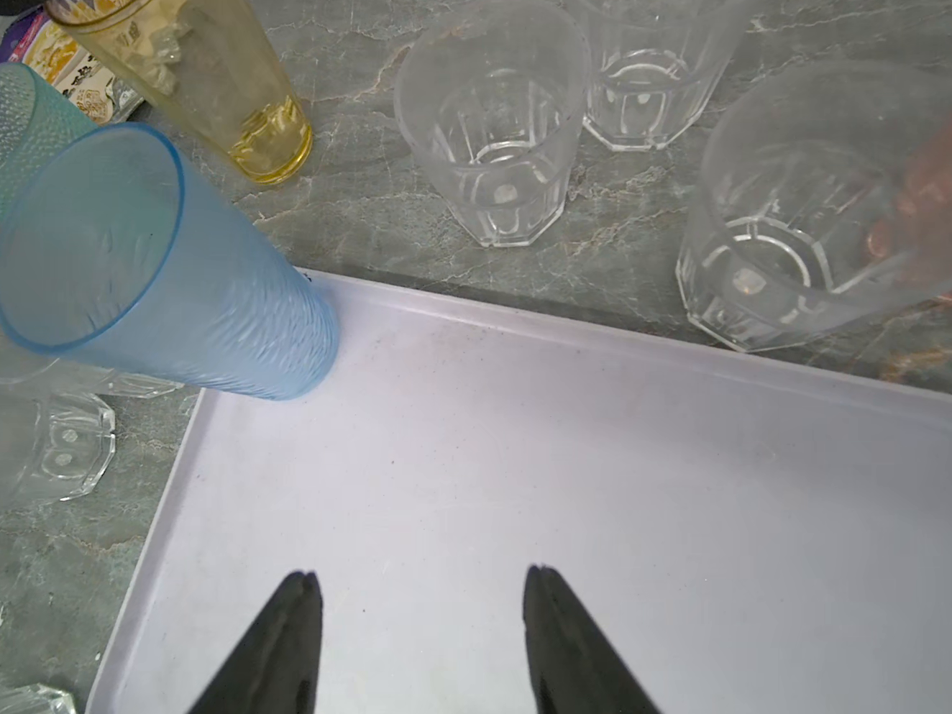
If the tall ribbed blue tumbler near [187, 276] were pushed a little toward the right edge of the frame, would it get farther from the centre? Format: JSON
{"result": "no"}
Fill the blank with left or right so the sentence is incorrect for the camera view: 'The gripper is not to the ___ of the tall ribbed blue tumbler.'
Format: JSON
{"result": "right"}
